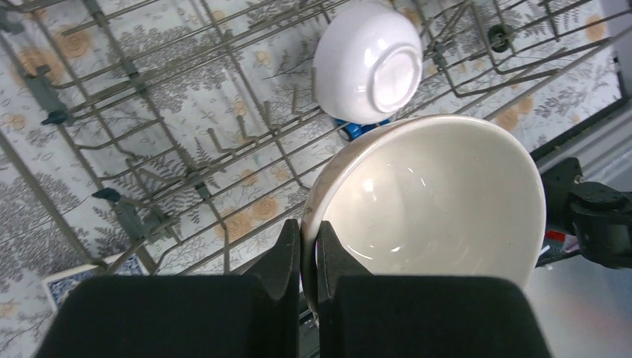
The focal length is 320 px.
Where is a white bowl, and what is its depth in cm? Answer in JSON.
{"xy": [367, 56], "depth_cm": 25.7}
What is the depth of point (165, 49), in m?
0.327
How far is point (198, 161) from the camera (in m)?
0.347
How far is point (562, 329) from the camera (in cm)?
52.9
